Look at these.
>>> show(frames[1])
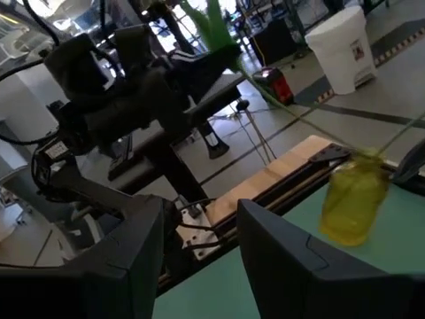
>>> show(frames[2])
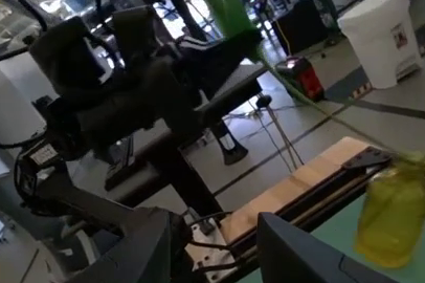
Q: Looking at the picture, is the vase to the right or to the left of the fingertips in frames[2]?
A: Right.
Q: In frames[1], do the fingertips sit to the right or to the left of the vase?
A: Left.
